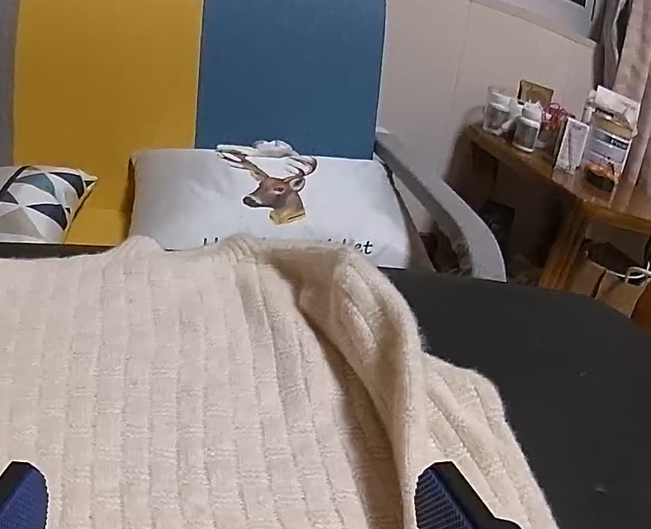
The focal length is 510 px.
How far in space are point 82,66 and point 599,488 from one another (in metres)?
1.031

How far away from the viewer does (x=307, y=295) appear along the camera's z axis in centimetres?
41.6

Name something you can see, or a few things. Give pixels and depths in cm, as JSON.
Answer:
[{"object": "cluttered wooden desk", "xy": [611, 201], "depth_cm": 104.0}, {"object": "cream knit sweater", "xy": [195, 399], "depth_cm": 31.0}, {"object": "black table", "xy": [607, 399], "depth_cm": 42.2}]

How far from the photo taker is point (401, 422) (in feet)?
0.919

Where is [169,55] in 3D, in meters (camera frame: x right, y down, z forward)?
(-0.285, -0.417, 0.902)

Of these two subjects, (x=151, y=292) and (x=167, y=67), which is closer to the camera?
(x=151, y=292)

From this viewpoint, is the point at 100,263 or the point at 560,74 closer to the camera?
the point at 100,263

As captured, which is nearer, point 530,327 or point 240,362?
point 240,362

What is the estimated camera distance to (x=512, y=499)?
0.883ft

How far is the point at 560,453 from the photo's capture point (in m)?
0.344

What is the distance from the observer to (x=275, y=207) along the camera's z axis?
82.3cm

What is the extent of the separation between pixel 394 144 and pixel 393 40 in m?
0.383

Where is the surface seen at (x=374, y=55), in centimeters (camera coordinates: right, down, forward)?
(11.7, -44.1, 101.1)

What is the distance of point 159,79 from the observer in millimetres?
910

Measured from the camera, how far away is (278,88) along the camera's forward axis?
0.972 metres

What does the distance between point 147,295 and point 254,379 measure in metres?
0.122

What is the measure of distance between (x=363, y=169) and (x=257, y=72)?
282mm

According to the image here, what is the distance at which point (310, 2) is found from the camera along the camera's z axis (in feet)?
3.126
